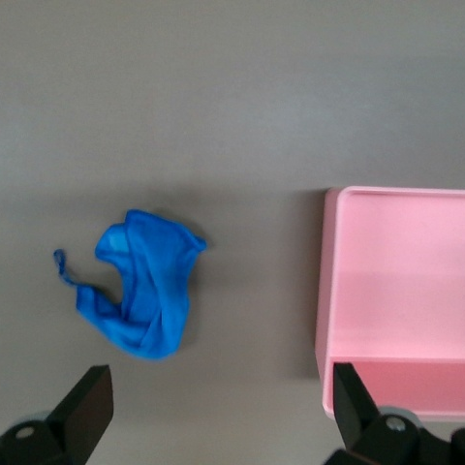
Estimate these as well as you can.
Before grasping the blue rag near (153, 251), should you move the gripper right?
nope
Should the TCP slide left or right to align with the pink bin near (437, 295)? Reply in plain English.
Measured against the claw, the pink bin near (437, 295) lies right.
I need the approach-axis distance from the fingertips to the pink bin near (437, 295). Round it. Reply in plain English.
Looking down the gripper's axis, the fingertips are behind the pink bin near (437, 295) by 30cm.
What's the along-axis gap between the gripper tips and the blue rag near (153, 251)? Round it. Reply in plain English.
Along the tool axis, the blue rag near (153, 251) sits beyond the tool tip by 28cm.
